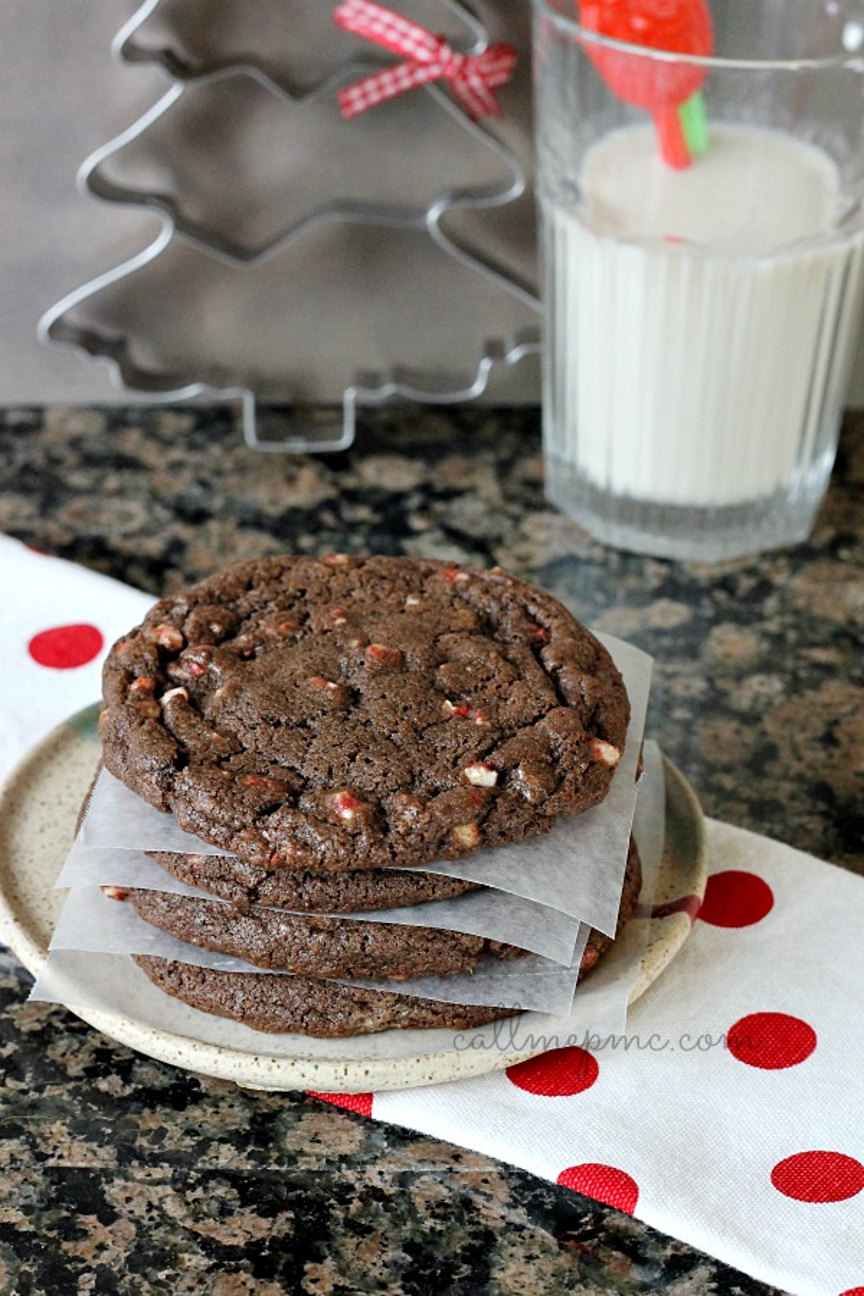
In camera coordinates, the chocolate cookie at (360, 710) has a depth of 450 millimetres.
Lengthwise, the chocolate cookie at (360, 710) comes in at around 100 millimetres.
